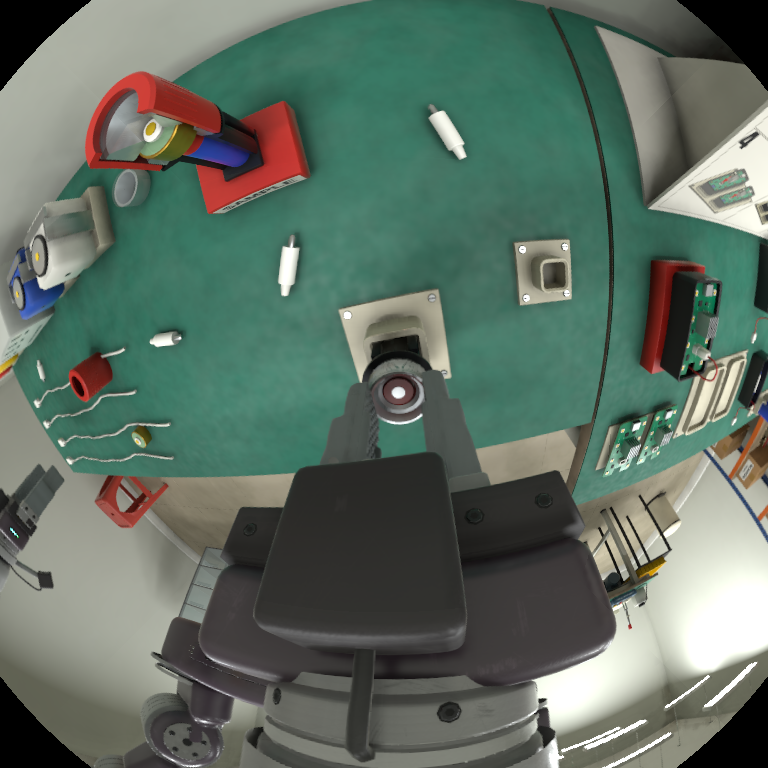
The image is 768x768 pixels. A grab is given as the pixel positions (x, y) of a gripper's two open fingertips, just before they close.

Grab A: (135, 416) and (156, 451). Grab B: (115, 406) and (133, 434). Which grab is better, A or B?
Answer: A

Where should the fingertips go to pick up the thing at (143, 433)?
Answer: [[132, 418], [157, 448]]

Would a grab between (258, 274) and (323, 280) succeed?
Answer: Yes

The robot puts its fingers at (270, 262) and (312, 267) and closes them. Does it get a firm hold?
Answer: Yes

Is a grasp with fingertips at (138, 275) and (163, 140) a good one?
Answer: No

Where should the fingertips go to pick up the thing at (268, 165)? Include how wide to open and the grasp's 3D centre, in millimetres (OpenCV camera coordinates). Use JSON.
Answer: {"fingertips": [[110, 188], [241, 72]], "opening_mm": 86, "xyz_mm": [-96, -110, 65]}

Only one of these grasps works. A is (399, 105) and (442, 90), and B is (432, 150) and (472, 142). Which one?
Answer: B

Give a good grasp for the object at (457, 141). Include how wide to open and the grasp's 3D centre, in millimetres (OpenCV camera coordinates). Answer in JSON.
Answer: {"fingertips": [[423, 141], [466, 125]], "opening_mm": 34, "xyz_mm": [41, -171, 142]}

